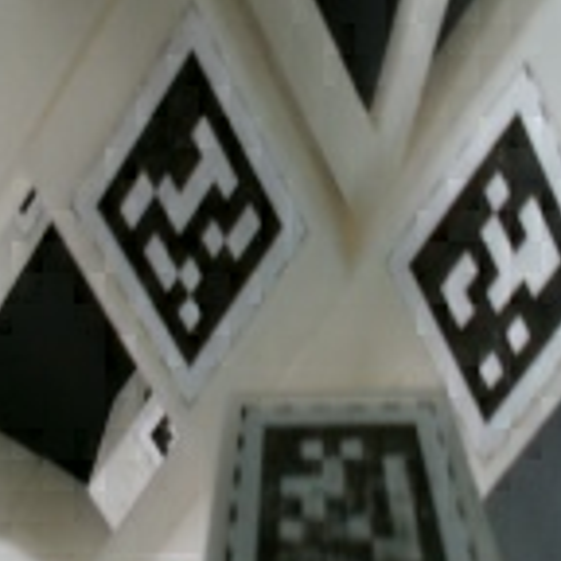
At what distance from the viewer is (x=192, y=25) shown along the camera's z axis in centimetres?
8.9

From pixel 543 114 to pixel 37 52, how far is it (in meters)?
0.07

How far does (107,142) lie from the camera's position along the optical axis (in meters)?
0.09

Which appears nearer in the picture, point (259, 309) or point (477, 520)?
point (477, 520)

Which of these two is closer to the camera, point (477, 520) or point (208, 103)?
point (477, 520)

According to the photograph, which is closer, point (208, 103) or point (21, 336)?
point (208, 103)

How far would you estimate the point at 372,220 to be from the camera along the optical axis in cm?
9.5

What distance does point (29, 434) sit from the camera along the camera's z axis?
0.684 feet

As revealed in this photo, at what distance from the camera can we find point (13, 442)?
209 millimetres

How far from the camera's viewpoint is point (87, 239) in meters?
0.10

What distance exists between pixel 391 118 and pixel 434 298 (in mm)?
18

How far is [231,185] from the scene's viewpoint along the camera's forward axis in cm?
9.3

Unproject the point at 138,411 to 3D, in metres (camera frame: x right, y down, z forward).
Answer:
(-0.040, 0.021, 0.176)

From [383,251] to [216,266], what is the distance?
0.03m

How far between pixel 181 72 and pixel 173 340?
2.4cm

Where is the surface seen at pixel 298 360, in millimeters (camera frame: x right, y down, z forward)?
(3, 7, 97)

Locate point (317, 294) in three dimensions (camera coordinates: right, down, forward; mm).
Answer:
(6, 1, 95)

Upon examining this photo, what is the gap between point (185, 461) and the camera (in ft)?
0.34

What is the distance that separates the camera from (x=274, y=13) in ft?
0.31

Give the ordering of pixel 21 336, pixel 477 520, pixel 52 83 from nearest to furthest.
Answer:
pixel 477 520
pixel 52 83
pixel 21 336

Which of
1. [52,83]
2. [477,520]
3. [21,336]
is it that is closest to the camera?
[477,520]

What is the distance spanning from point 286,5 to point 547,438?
15.1cm

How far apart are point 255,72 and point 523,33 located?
39 mm
